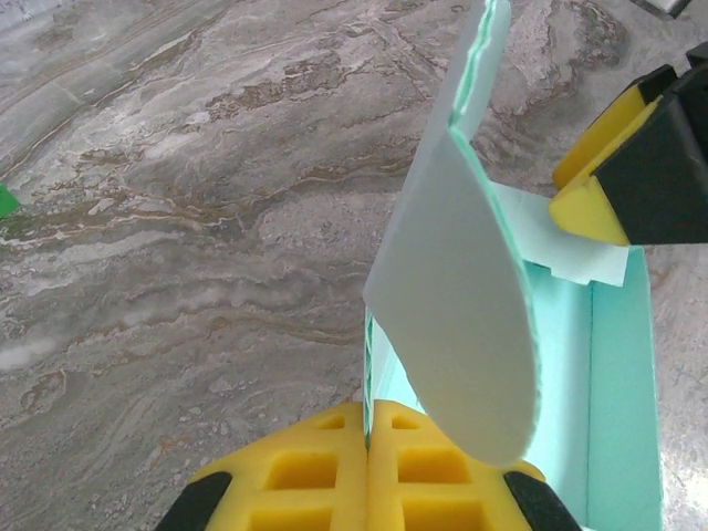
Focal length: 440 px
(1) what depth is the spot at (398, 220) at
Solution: The z-distance from the camera to the spot at (398, 220) is 0.067 m.
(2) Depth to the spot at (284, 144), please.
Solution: The spot at (284, 144) lies at roughly 0.304 m from the camera.
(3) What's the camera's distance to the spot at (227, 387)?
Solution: From the lens, the spot at (227, 387) is about 0.216 m away.
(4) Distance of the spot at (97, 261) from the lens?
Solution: The spot at (97, 261) sits 0.248 m from the camera.
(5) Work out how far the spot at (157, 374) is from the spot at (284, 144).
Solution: In the real scene, the spot at (157, 374) and the spot at (284, 144) are separated by 0.172 m, point to point.
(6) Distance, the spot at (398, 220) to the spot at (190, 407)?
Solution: The vector from the spot at (398, 220) to the spot at (190, 407) has a length of 0.184 m.
